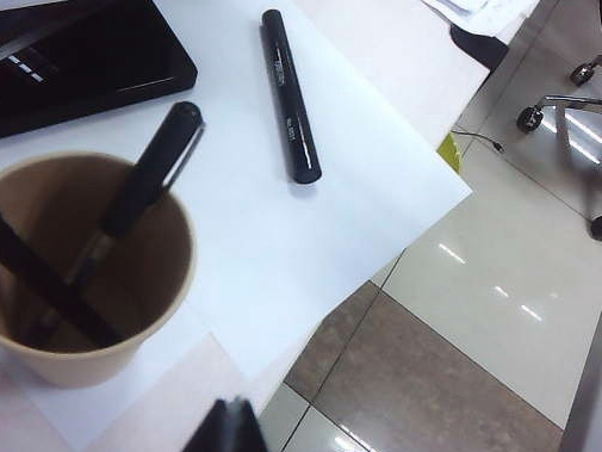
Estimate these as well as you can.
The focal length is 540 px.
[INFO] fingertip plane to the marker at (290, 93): 0.28 m.
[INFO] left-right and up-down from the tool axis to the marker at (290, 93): 0.01 m right, then 0.03 m down.
